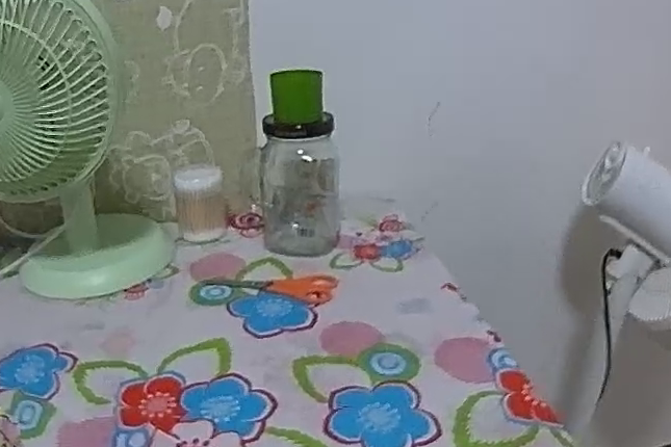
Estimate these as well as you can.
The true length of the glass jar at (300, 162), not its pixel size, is 0.139m.
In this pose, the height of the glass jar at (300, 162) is 0.136m.
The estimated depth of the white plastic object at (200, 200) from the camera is 0.707m.
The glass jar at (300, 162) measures 0.079m across.
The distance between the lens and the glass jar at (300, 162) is 0.637m.
